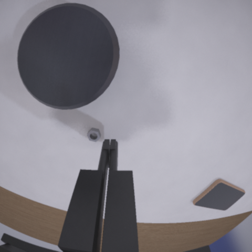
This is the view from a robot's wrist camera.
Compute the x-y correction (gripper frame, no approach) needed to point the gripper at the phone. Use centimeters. 20.0 cm right and 12.6 cm down
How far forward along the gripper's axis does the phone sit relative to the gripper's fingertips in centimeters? 1.1 cm
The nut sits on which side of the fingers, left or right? left
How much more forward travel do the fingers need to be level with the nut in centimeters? 1.3 cm
